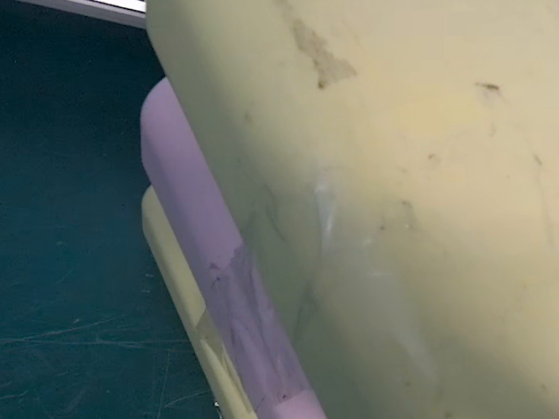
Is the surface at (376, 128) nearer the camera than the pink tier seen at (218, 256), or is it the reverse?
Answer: the surface at (376, 128)
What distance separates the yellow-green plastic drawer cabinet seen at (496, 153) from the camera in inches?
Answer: 4.3 inches
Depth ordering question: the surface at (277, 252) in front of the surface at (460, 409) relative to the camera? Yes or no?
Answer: no
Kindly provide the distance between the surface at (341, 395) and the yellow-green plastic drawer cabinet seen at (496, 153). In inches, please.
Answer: 2.3 inches
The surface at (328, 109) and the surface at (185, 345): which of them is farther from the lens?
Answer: the surface at (185, 345)
